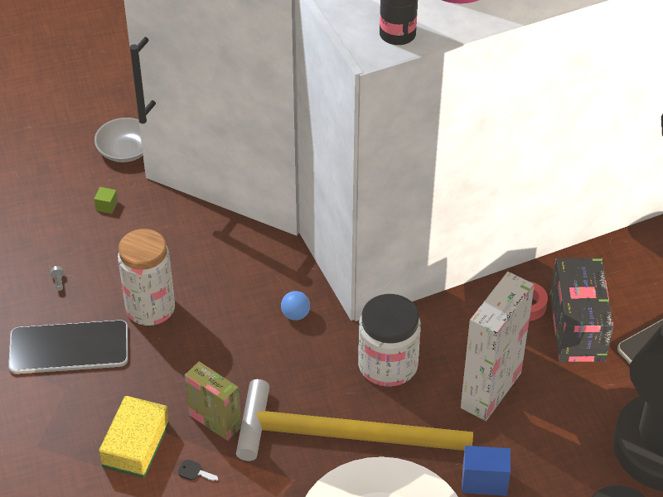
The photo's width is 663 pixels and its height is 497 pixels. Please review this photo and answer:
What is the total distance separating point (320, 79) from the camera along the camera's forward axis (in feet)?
6.433

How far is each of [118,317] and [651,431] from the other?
0.731 metres

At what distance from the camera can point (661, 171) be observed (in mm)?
2226

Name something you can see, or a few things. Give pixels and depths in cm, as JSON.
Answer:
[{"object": "bowl", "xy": [119, 140], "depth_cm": 239.7}, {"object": "hammer", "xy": [333, 427], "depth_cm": 202.4}]

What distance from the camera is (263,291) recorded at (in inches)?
86.80

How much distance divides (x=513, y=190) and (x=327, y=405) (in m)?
0.377

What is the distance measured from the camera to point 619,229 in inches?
89.92

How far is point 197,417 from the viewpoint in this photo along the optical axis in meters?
2.053

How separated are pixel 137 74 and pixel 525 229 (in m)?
0.570

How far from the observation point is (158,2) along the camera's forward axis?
2.065m

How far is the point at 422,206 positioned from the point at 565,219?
0.858 ft

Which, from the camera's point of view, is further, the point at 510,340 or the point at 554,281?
the point at 554,281

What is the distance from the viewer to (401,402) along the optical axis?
2080 millimetres

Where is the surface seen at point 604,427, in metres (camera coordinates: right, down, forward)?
(0.353, 0.232, 2.053)

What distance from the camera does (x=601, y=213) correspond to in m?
2.236

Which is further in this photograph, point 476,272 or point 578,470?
point 476,272

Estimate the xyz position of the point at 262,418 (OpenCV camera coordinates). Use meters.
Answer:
(-0.089, 0.218, 2.032)

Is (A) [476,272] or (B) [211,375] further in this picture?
(A) [476,272]
